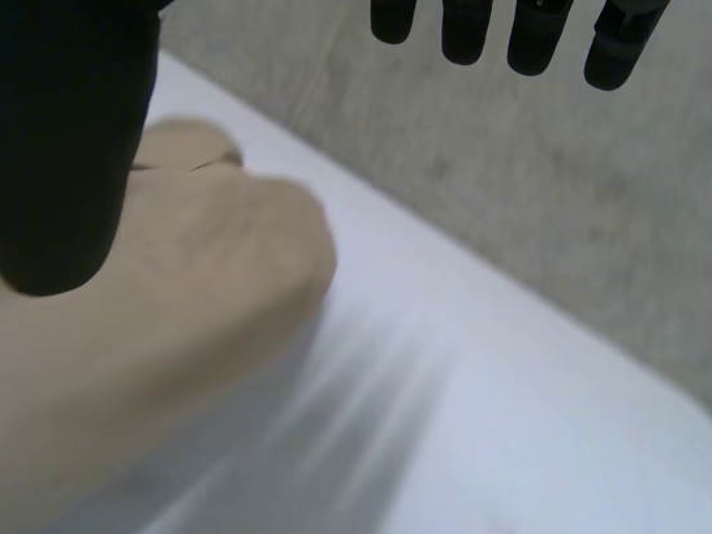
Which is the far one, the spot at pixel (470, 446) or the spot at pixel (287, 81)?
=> the spot at pixel (287, 81)
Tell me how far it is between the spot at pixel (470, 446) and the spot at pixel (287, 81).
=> 53.6 cm
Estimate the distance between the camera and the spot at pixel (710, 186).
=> 53.9 cm
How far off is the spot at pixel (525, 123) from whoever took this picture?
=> 59.2 cm
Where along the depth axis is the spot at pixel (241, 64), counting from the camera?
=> 71.5 cm
